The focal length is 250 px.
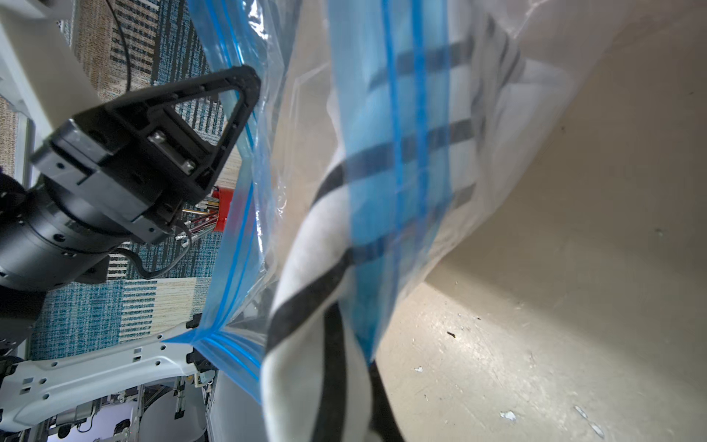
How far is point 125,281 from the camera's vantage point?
57.7cm

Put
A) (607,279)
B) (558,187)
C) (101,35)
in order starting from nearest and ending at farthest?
1. (607,279)
2. (558,187)
3. (101,35)

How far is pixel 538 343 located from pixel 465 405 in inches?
3.28

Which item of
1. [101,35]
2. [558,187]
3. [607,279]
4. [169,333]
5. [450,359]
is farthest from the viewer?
[101,35]

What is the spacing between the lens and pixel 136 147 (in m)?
0.142

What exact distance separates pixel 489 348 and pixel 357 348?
18.0 cm

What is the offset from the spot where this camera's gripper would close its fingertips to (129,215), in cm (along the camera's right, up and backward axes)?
(-12.8, 5.2, -4.7)

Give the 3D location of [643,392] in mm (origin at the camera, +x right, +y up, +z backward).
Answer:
(170, -94, -143)

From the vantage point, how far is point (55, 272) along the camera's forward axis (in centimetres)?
17.3

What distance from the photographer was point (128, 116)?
136mm

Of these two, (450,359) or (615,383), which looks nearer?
(615,383)

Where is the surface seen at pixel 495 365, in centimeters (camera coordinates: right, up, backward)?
(11.8, -11.1, -20.1)

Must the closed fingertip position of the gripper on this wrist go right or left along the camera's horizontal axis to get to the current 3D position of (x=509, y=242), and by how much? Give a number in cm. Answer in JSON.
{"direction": "right", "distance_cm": 13.0}

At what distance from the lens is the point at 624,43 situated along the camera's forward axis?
0.529 feet

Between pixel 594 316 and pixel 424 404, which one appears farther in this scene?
pixel 424 404

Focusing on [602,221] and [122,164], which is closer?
[122,164]

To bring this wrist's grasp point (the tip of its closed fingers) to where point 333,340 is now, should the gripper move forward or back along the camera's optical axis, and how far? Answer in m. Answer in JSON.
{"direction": "back", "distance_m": 0.021}

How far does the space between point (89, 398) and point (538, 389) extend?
1.694 feet

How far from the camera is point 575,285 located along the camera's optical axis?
0.556 feet

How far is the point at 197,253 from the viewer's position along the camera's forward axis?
0.655 m

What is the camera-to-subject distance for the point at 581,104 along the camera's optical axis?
0.574ft

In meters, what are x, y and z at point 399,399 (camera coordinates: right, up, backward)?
(0.054, -0.181, -0.267)

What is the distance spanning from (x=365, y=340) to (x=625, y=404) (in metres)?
0.180

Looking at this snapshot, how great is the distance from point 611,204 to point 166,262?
0.781 meters

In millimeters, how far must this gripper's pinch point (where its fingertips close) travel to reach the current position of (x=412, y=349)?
194

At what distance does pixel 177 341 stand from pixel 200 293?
14.03 inches

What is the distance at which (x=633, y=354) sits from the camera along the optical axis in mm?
147
